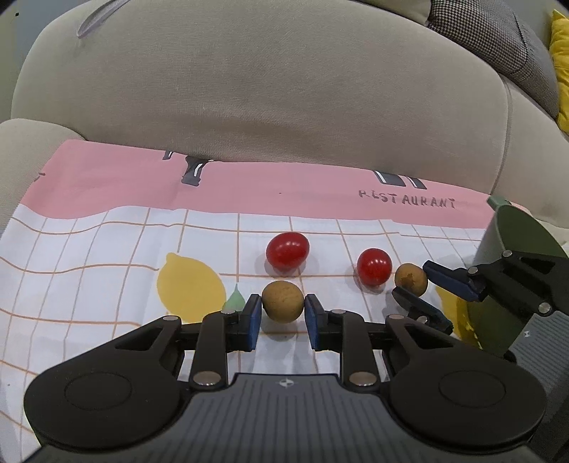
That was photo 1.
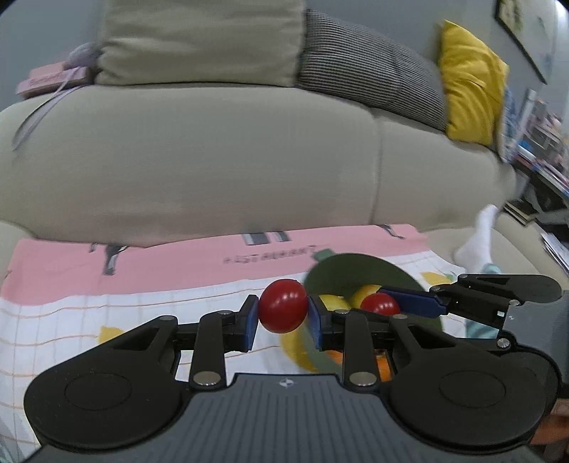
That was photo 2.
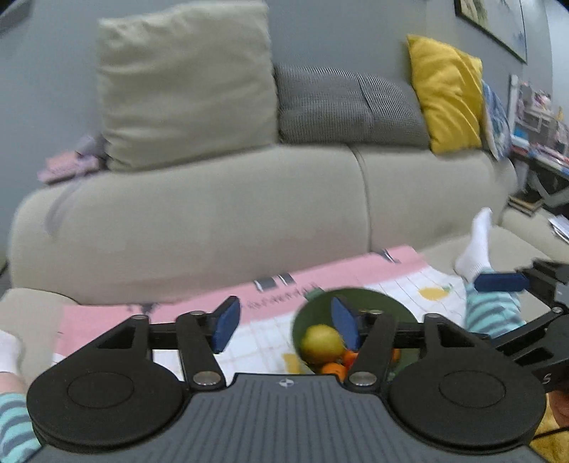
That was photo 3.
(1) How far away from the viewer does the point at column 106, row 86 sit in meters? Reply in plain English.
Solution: The z-distance from the camera to the point at column 106, row 86 is 0.429 metres.
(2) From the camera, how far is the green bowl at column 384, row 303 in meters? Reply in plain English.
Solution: The camera depth at the green bowl at column 384, row 303 is 0.412 metres.
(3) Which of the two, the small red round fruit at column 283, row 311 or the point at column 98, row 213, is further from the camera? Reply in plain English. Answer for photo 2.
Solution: Depth comparison of the small red round fruit at column 283, row 311 and the point at column 98, row 213: the farther is the point at column 98, row 213.
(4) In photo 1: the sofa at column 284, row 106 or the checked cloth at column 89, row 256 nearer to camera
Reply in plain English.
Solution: Of the sofa at column 284, row 106 and the checked cloth at column 89, row 256, nearest the camera position is the checked cloth.
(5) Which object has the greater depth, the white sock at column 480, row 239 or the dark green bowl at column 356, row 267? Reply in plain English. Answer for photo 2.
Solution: Of the two, the white sock at column 480, row 239 and the dark green bowl at column 356, row 267, the farther is the white sock.
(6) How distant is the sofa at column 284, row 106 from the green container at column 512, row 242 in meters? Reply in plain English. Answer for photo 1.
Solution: The distance of the green container at column 512, row 242 from the sofa at column 284, row 106 is about 0.330 metres.
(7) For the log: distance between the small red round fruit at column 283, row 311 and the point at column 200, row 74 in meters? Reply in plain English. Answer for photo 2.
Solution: A string stretched from the small red round fruit at column 283, row 311 to the point at column 200, row 74 would measure 0.467 metres.
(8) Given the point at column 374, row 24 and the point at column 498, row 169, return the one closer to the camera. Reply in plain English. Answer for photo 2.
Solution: Looking at the point at column 374, row 24 and the point at column 498, row 169, the camera sits closer to the point at column 374, row 24.
